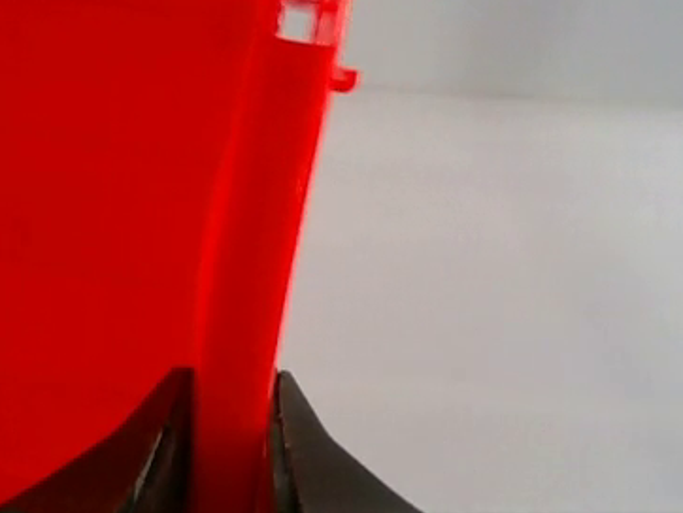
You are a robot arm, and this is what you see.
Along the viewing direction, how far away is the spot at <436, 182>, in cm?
around 60.2 cm
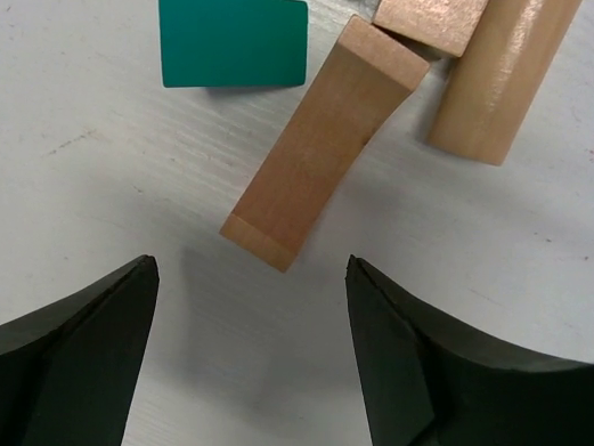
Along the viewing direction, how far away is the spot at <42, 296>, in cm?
around 18.6 cm
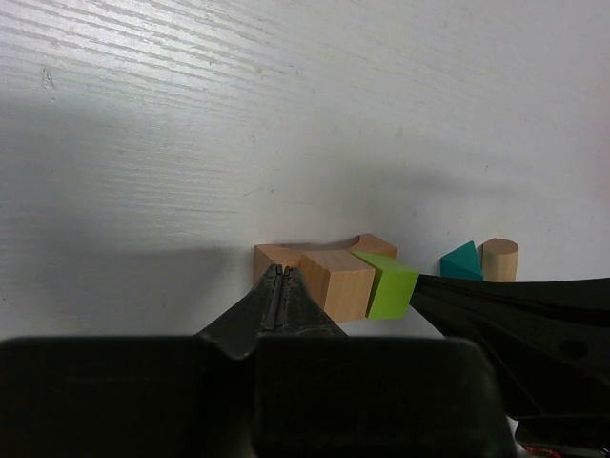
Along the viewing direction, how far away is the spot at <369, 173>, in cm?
around 21.0 cm
